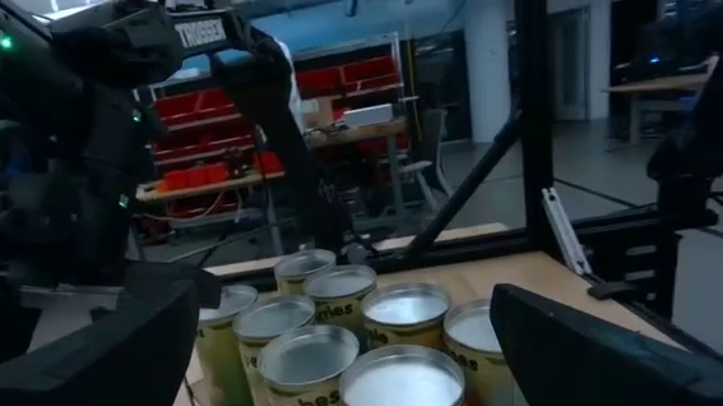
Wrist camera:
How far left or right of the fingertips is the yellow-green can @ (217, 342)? Left by 3.8 inches.
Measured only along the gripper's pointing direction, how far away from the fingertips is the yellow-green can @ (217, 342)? Around 7.9 inches.
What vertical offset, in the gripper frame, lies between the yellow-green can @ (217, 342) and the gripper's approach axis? Down by 5.9 inches.
